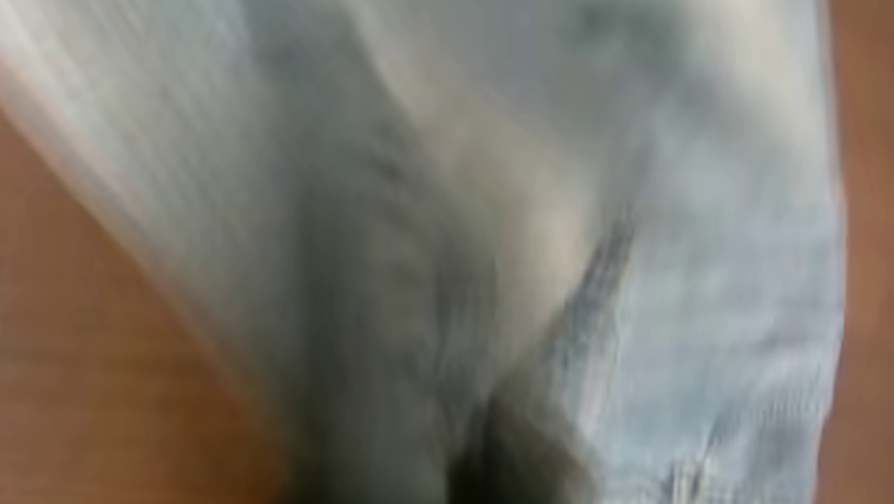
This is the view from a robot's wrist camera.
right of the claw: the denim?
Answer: No.
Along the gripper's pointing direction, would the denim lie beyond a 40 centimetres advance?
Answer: No.
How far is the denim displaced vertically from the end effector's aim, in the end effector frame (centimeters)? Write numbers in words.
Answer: One centimetre up.
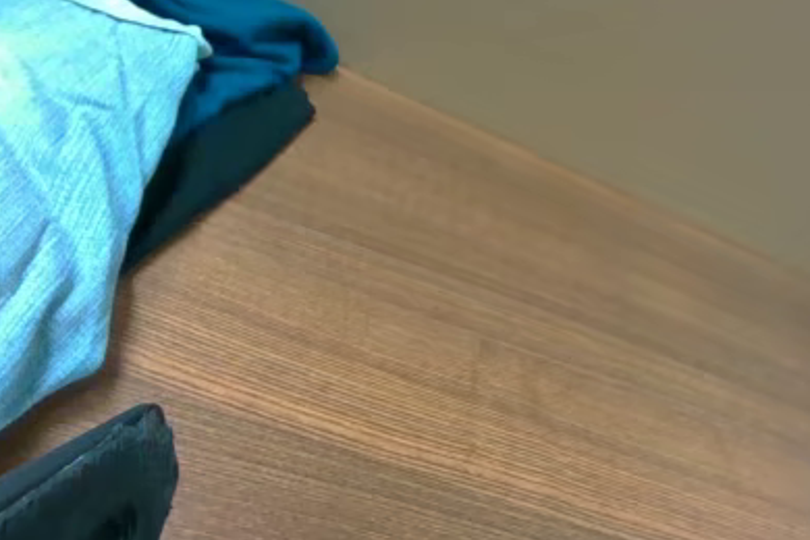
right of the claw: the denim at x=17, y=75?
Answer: No.
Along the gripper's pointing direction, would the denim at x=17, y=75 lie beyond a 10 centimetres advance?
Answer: Yes.
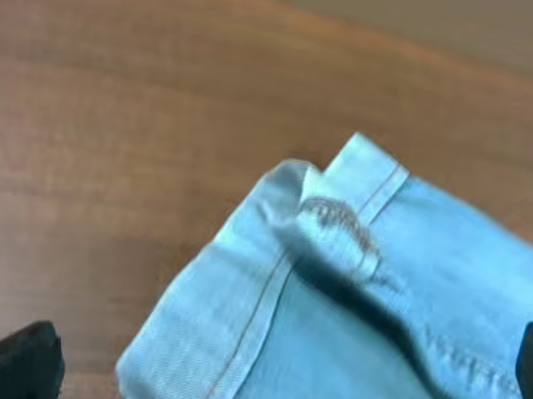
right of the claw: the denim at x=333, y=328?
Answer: Yes.
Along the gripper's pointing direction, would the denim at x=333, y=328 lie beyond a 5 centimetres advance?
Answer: Yes.
